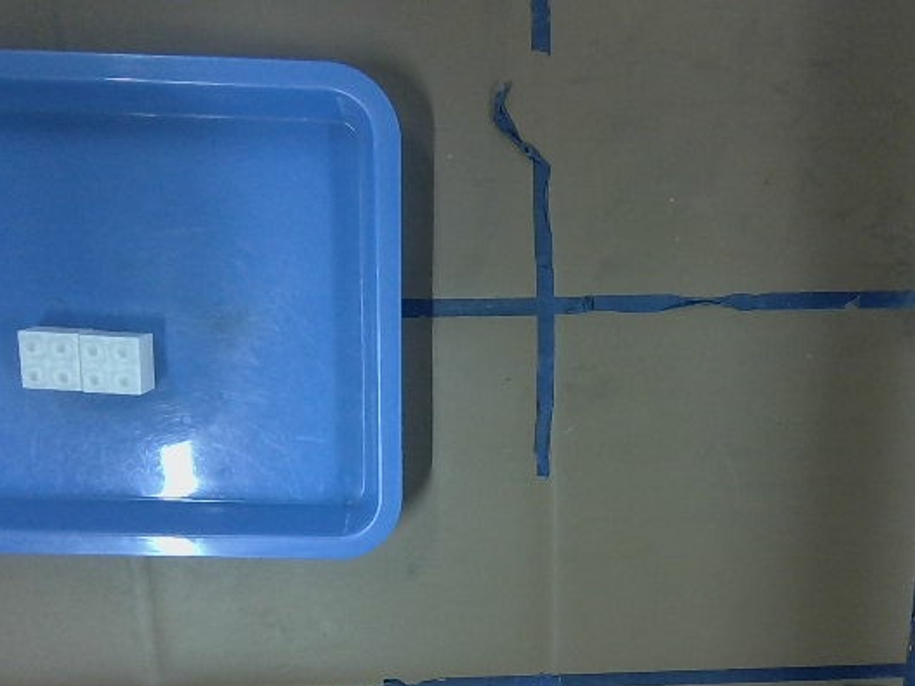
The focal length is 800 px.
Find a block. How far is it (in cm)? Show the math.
Location: (49, 348)
Edge pixels: (19, 358), (78, 358)
Apparent size = 78 − 19 = 59 px
True size ≈ 3.3 cm
Depth = focal length × true size / apparent size = 800 × 3.3 / 59 = 44.7 cm
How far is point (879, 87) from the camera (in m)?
0.442
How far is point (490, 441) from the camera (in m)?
0.479
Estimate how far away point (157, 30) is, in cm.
42.3
